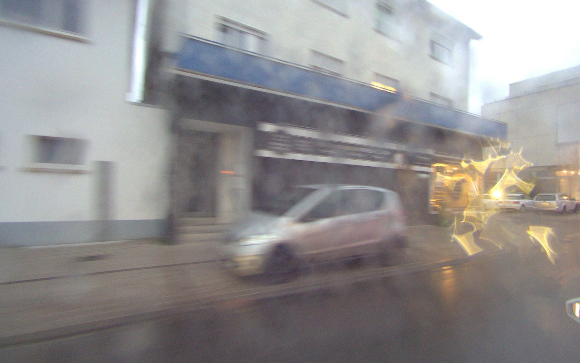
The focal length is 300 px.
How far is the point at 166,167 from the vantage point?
7994 millimetres

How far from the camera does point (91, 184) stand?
7327 millimetres

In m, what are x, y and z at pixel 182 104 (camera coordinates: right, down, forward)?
(-2.71, -1.87, 7.35)

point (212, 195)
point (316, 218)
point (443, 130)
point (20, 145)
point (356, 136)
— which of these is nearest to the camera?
point (316, 218)

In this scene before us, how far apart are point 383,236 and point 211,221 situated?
502 centimetres

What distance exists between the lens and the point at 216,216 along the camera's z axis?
885 centimetres

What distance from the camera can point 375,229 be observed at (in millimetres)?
5846

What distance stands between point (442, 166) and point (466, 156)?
1.83 meters

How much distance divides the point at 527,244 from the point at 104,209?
11.4m

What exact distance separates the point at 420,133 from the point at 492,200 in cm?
1959

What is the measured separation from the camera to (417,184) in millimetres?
11879

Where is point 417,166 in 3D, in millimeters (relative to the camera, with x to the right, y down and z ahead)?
(4911, -635, 11671)

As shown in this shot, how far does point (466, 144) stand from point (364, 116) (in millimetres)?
6370

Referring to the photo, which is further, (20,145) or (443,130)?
(443,130)

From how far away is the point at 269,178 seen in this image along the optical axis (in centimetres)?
860

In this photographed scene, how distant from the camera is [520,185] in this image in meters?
31.1

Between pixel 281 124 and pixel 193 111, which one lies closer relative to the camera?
pixel 193 111

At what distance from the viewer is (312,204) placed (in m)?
5.19

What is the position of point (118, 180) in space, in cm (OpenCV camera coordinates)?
(-444, -8, 758)

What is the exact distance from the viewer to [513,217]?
2386cm

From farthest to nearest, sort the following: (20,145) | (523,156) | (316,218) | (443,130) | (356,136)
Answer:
(523,156), (443,130), (356,136), (20,145), (316,218)

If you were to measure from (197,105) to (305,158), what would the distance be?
339 centimetres

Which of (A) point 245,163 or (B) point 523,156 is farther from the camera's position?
(B) point 523,156
